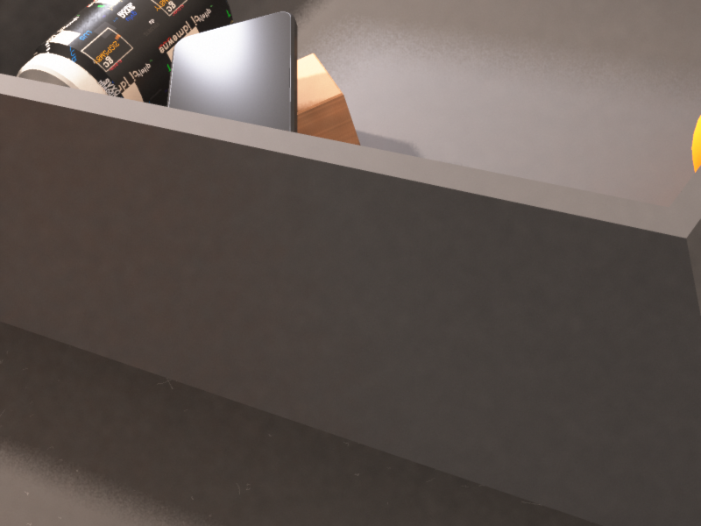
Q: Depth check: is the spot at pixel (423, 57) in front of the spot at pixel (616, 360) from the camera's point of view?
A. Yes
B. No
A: B. No
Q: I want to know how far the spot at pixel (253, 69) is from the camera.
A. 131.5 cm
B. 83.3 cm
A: B. 83.3 cm
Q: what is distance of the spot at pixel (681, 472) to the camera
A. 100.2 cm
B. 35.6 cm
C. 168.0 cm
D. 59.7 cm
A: D. 59.7 cm
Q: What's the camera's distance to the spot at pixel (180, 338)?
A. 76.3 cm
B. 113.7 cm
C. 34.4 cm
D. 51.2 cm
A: A. 76.3 cm
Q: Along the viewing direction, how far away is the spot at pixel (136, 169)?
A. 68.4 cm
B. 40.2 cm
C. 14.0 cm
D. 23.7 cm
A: A. 68.4 cm
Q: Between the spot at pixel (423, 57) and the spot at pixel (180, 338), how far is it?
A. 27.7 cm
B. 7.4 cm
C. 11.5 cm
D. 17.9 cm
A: A. 27.7 cm
